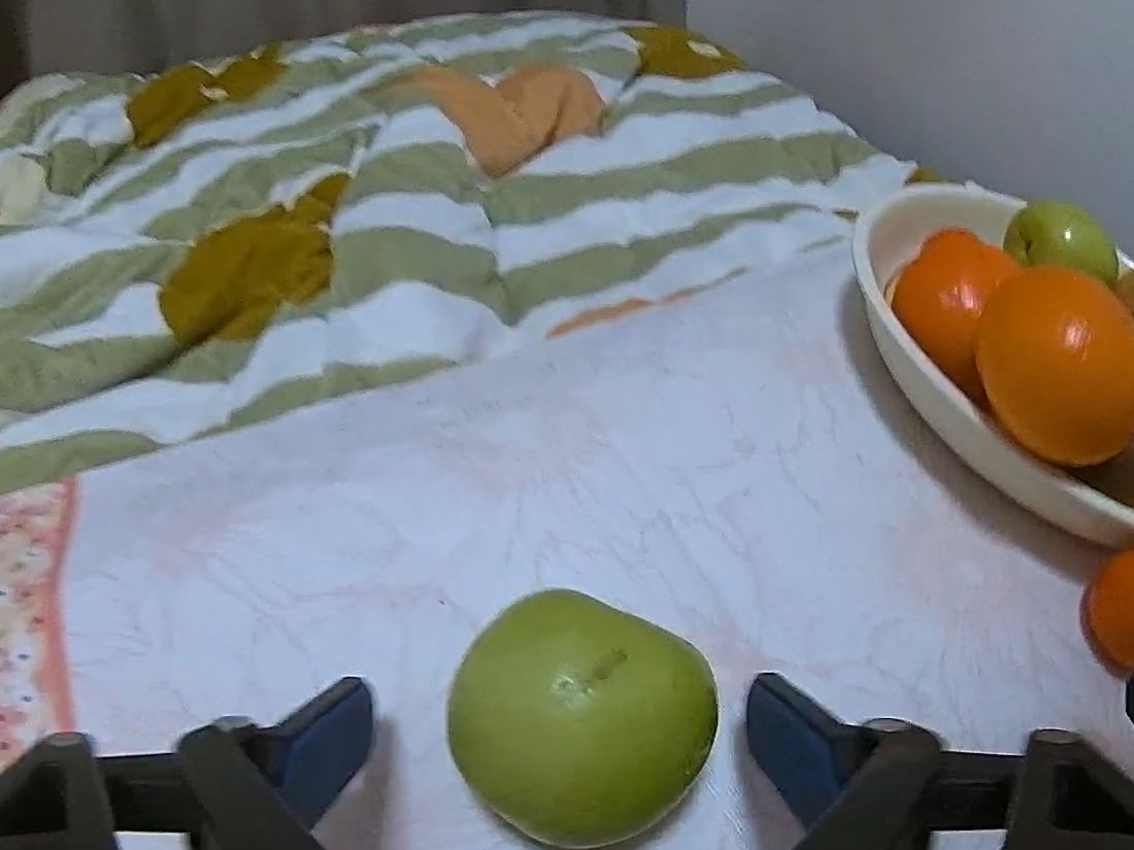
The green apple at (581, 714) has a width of 5.0 cm.
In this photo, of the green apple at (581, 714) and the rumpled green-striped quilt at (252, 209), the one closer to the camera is the green apple.
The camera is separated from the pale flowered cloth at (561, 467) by 22.2 cm.
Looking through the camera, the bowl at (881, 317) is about 22.5 cm away.
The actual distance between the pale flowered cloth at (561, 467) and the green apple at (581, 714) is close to 10.3 cm.
